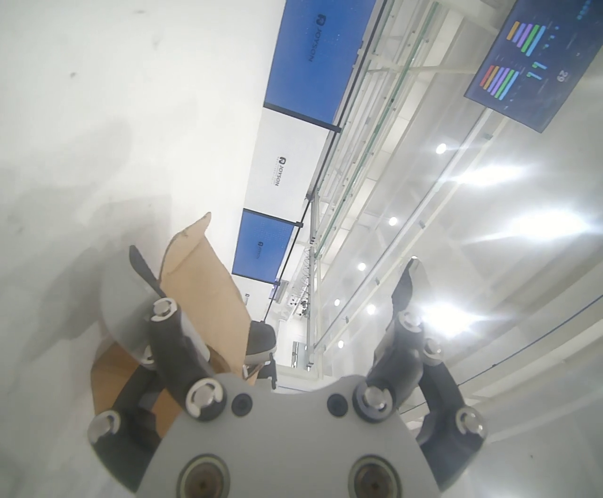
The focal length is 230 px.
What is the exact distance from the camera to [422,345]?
0.253ft

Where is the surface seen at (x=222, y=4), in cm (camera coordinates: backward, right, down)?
(-14.5, -4.9, -17.0)

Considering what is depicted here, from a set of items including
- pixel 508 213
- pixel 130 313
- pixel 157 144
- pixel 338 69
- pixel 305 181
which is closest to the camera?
pixel 130 313

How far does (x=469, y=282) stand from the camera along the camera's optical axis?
4.208 meters

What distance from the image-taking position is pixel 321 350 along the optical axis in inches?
259.70

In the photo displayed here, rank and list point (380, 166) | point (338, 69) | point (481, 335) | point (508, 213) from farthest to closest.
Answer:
1. point (380, 166)
2. point (481, 335)
3. point (508, 213)
4. point (338, 69)

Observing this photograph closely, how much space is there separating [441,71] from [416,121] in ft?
3.593

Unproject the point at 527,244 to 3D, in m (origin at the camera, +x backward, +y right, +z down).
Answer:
(-3.517, 3.907, -0.064)

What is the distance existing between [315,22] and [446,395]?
10.106ft

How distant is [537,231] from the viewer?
336.5 cm

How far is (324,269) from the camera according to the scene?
7194 millimetres

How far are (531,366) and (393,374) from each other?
19.248 feet

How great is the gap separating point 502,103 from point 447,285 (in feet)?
11.243

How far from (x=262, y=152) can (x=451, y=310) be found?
4.693 m

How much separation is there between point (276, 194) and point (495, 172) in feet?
12.082

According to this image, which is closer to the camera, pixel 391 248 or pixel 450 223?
pixel 450 223

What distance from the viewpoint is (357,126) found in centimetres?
509.9

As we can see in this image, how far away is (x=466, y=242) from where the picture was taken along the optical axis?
4.103m

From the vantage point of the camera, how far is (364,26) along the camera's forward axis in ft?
6.791

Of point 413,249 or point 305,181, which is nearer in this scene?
point 305,181

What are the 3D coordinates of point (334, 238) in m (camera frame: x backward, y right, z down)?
(-6.551, 1.197, -0.305)

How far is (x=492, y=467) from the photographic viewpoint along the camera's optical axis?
148.09 inches
